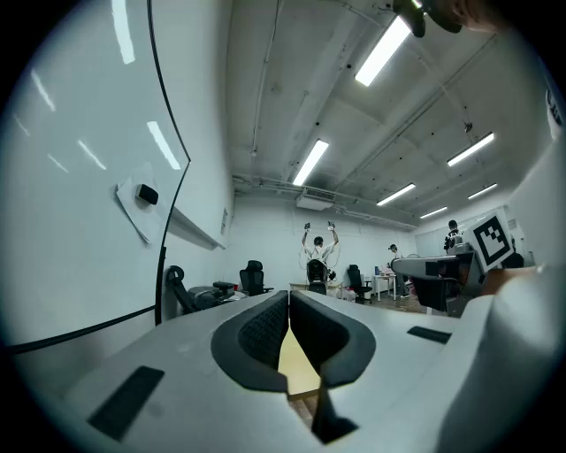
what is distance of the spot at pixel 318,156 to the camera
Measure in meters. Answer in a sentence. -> The distance from the camera to the spot at pixel 318,156 is 1.997 m.
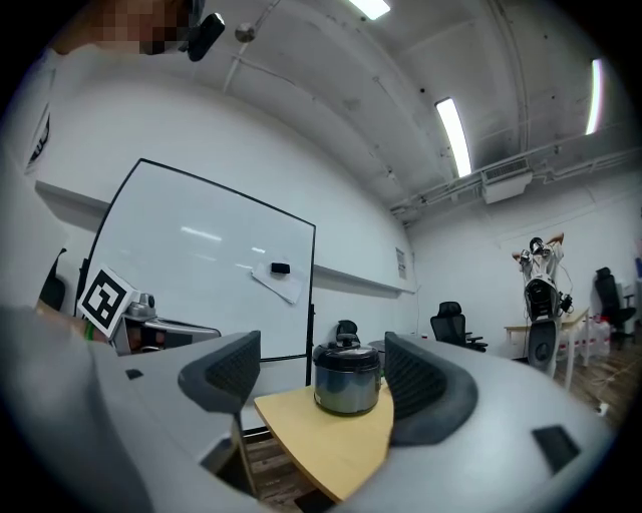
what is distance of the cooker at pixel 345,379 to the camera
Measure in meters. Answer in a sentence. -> The distance from the camera to the cooker at pixel 345,379 is 0.412 m.
